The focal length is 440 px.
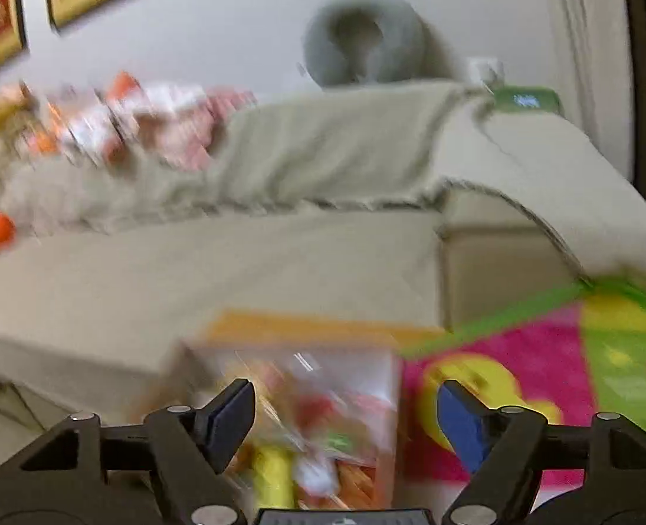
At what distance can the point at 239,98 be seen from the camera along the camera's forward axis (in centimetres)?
113.2

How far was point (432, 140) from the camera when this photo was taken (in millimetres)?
944

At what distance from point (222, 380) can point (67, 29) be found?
167.8 centimetres

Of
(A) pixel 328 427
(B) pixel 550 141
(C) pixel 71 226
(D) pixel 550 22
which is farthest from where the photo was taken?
(C) pixel 71 226

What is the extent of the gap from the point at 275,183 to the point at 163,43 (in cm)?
69.6

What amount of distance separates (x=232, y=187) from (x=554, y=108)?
0.824m

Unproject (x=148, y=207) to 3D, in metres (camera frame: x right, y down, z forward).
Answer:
(-0.533, -0.170, 1.265)

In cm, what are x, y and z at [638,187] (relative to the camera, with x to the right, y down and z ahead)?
(54.0, -13.7, 60.7)

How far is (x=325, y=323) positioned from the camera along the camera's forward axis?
1.687 ft

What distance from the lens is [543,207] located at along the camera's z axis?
0.391 meters

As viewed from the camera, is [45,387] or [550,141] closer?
[550,141]

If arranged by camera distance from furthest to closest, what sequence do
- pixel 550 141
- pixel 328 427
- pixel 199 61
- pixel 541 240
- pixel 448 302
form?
pixel 199 61
pixel 550 141
pixel 448 302
pixel 541 240
pixel 328 427

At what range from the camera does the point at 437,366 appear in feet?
1.304

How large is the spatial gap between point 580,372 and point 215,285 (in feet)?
2.007

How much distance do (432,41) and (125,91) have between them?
1.022 meters

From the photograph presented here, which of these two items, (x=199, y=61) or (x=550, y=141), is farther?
(x=199, y=61)

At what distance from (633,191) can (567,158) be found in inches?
5.43

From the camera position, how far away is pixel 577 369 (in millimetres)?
354

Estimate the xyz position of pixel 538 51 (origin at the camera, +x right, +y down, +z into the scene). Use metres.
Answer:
(0.564, -0.571, 0.971)

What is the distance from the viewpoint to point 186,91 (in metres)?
1.115

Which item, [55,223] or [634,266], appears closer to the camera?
[634,266]

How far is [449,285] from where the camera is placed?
437 millimetres

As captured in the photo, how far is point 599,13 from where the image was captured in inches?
21.44
